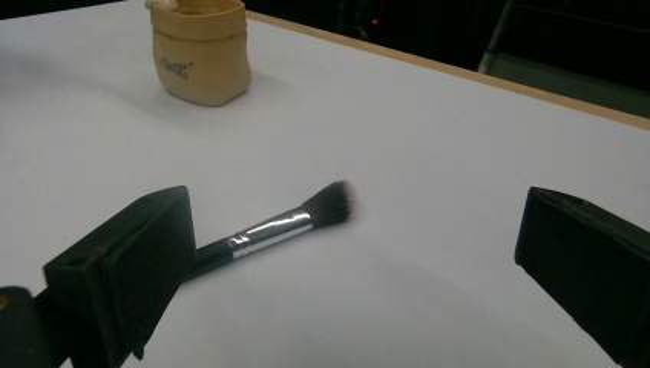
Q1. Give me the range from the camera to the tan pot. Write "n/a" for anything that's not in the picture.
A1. 26.7 centimeters

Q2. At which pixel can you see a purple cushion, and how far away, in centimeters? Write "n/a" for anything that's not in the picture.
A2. n/a

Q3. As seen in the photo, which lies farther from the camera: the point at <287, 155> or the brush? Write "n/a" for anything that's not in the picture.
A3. the point at <287, 155>

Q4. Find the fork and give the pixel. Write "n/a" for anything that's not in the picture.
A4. n/a

